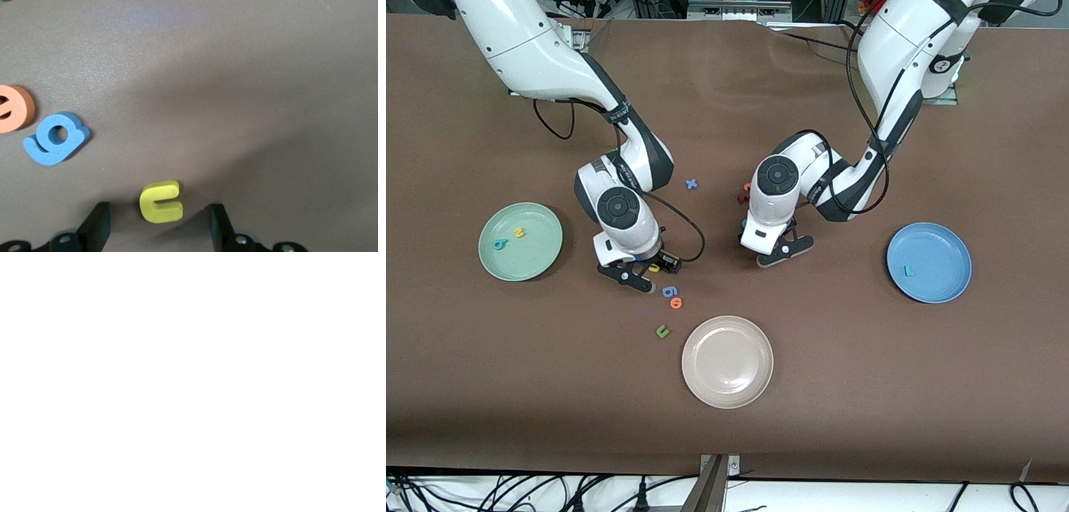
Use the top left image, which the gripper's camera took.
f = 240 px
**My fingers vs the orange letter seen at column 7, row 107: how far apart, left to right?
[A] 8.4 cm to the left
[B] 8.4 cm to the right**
A

